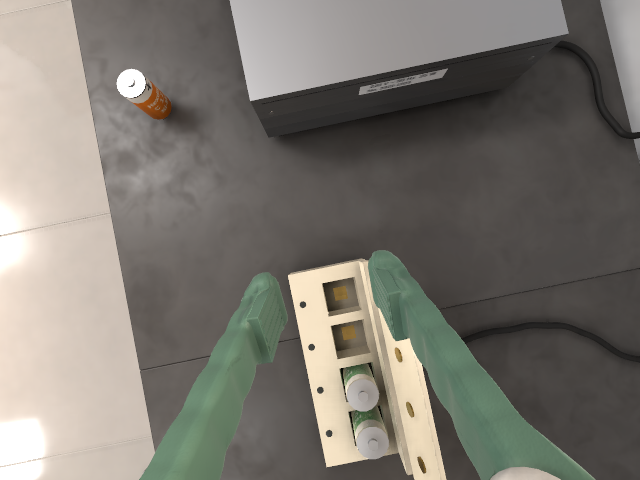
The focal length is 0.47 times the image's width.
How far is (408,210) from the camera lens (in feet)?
1.032

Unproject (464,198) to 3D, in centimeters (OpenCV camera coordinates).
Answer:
(14.4, -4.1, 31.4)

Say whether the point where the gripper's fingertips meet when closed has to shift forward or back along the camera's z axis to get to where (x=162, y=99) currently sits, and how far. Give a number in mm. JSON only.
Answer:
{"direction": "forward", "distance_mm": 128}

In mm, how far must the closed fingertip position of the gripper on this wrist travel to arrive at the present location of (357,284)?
108

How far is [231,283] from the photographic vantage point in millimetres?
315

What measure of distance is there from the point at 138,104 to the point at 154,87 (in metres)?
0.022

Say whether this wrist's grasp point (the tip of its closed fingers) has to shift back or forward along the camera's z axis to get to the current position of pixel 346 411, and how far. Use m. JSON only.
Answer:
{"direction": "forward", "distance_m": 0.101}

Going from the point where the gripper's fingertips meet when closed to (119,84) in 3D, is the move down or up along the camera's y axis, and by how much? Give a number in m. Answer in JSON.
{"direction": "up", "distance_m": 0.163}

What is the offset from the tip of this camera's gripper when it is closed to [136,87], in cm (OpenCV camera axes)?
(-16.3, -16.0, 9.9)

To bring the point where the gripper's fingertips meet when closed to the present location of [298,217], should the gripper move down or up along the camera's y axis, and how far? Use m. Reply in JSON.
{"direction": "up", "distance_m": 0.050}

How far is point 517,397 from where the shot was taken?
0.307m

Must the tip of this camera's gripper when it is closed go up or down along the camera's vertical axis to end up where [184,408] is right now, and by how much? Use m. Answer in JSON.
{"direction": "down", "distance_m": 0.025}

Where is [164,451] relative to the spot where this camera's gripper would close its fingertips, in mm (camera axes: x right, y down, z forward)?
(-45, 29, -90)

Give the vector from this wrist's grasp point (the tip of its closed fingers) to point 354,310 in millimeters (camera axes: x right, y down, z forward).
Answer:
(27, 35, 107)

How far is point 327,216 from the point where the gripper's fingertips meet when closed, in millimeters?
150

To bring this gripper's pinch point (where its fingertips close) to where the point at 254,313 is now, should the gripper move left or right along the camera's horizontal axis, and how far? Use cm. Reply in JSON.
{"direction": "left", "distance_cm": 3.3}

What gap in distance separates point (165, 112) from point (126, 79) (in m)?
0.046

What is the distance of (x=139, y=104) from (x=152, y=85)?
0.82 inches

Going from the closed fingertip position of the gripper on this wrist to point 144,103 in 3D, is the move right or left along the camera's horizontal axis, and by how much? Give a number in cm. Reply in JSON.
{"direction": "left", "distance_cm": 16.3}

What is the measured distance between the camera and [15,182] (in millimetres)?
1139
